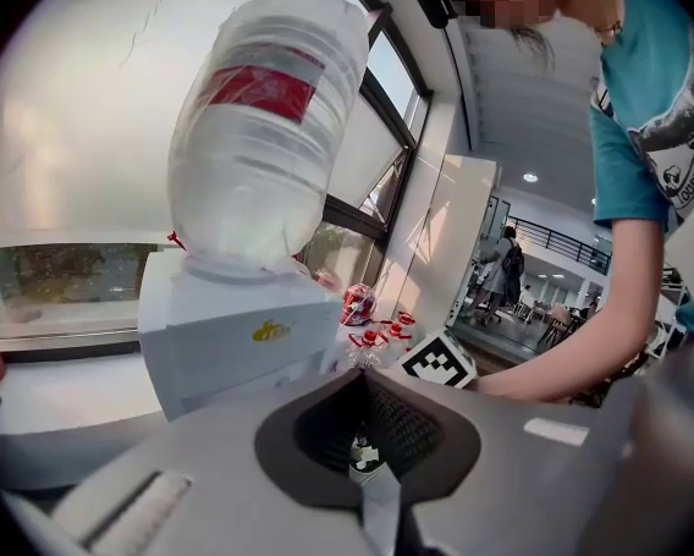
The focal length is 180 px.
I'm trying to figure out how much farther back the spot at (485,339) is than the spot at (406,260). Any idea? Report lengths in meters.
0.56
In this picture, how far from the camera is the spot at (378,280)? Report lengths in meters.
1.56
What's the z-distance of the spot at (365,234) from the camera? Report lengths in meters.
1.29
If you measured straight from the spot at (240,359) to the spot at (381,136) with a ruler, what would you get? Report lengths in meters.
1.49
Distance between the spot at (365,234) and the spot at (368,152) please
Report lengths in meters.
0.58
How far is the spot at (368,152) from where the picture was taken? Report lengths in meters.
1.13
how far away is the spot at (240,359) from the camera in this shot
Report lengths in meters.
0.20
